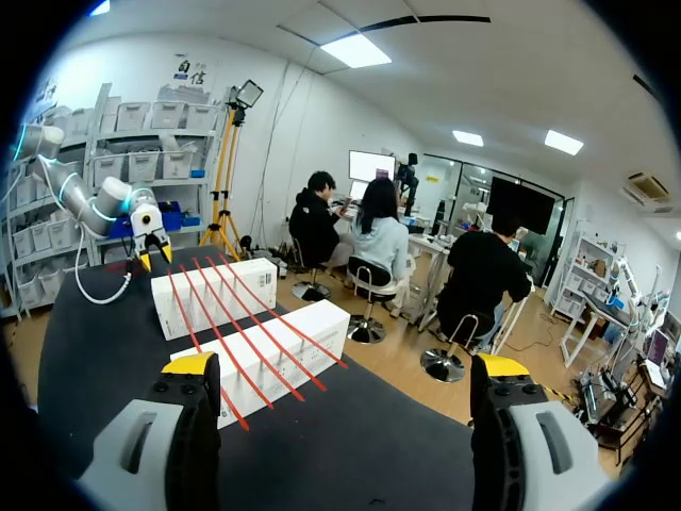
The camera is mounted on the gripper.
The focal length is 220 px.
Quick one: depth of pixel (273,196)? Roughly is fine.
2.8 m
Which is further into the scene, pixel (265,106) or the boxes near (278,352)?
pixel (265,106)
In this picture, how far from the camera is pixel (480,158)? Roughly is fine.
4.5 m
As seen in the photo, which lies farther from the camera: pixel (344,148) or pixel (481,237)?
pixel (344,148)
